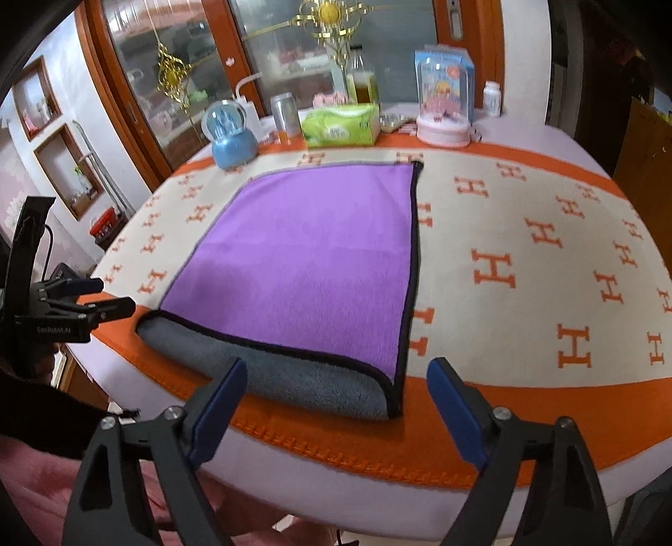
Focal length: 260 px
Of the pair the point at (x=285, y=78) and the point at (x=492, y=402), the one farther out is the point at (x=285, y=78).
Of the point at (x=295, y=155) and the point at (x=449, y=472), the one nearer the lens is the point at (x=449, y=472).
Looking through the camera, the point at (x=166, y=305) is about 10.6 inches away.
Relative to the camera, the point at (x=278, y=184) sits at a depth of 14.6 inches.
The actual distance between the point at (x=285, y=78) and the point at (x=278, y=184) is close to 24.0 inches.
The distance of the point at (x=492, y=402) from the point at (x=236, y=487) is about 8.3 inches.
